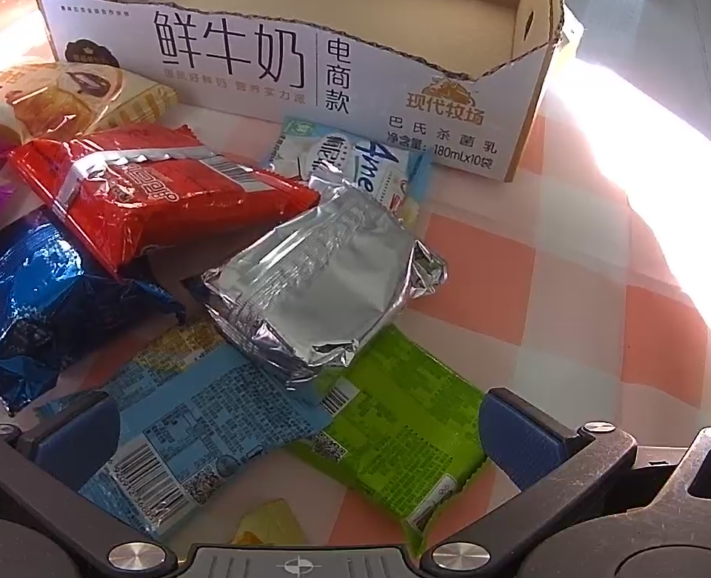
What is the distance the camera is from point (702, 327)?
262 millimetres

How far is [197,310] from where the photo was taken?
0.209 m

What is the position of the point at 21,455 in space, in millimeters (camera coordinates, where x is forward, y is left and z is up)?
(72, 51, -27)

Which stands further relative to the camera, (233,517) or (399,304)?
(399,304)

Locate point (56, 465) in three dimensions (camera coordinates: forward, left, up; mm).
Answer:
(87, 54, -33)

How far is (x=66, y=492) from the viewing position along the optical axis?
66mm

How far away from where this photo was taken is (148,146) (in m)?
0.209

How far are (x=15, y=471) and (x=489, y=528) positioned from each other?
0.222ft

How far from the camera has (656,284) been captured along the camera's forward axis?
0.887 ft

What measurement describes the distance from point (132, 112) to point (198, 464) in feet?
0.590

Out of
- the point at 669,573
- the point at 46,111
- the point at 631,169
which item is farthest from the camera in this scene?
the point at 631,169

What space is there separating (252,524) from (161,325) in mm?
87

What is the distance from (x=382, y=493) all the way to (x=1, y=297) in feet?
0.501

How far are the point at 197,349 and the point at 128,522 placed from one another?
70 millimetres

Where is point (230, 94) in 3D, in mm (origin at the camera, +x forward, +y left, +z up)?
(277, 65, 104)

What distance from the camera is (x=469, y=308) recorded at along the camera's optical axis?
246 mm

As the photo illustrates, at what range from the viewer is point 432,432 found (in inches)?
7.86

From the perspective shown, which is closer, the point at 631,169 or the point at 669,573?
the point at 669,573

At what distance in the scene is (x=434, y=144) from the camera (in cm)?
26.7

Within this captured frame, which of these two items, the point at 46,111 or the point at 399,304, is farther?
the point at 46,111

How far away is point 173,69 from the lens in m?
0.272

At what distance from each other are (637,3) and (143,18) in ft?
4.591

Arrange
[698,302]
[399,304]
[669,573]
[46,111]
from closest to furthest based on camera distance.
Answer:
1. [669,573]
2. [399,304]
3. [46,111]
4. [698,302]
